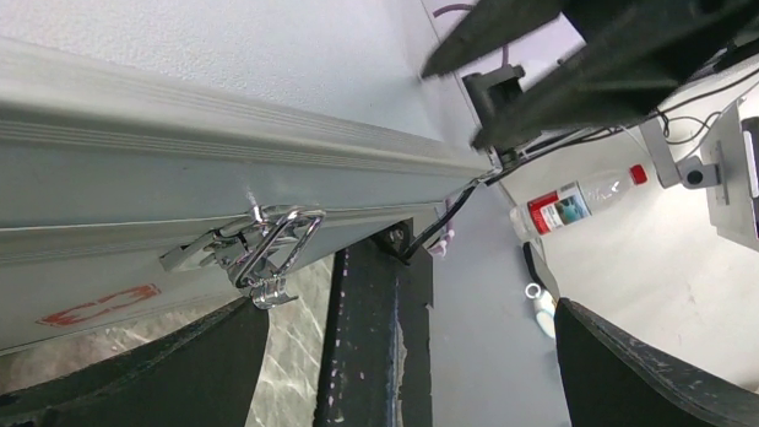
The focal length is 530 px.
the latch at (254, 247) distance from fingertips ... 4.6 centimeters
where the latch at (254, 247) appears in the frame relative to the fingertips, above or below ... above
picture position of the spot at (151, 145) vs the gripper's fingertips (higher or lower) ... higher
